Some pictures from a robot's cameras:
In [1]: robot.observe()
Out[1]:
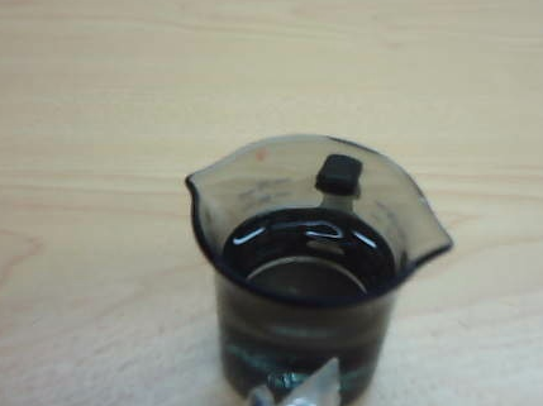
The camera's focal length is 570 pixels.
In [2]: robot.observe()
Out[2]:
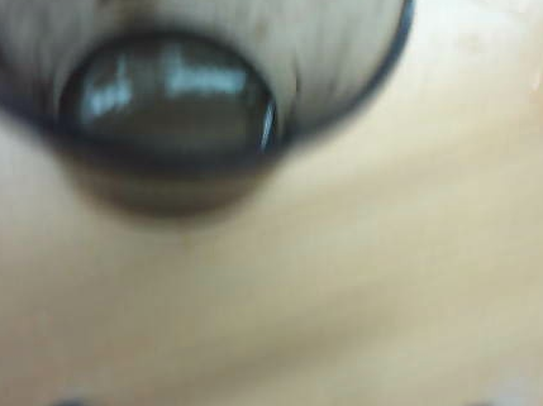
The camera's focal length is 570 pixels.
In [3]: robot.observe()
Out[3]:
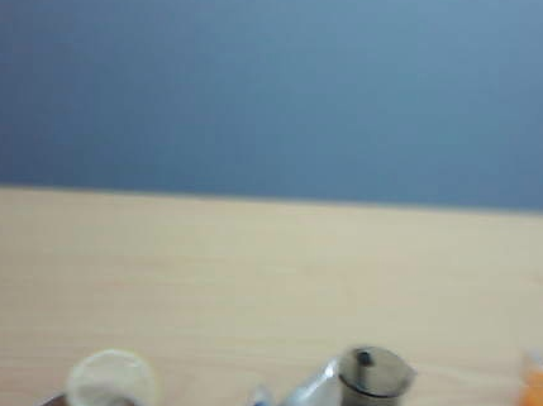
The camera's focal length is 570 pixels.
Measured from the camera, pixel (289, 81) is 1.538 m away.
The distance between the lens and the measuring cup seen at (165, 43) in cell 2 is 0.123 m.
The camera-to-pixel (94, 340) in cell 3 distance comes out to 0.551 m.
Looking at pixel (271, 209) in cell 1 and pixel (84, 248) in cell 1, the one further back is pixel (84, 248) in cell 1.
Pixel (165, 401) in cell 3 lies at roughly 0.490 m from the camera.
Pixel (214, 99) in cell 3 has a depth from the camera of 1.555 m.
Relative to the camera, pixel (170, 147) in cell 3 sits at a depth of 1.621 m.
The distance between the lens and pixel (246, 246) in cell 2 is 0.117 m.
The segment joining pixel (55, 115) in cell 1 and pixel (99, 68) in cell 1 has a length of 0.040 m.
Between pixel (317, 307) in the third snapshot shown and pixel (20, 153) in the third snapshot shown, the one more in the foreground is pixel (317, 307) in the third snapshot shown.
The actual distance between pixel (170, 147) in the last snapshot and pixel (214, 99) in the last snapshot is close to 0.189 m.
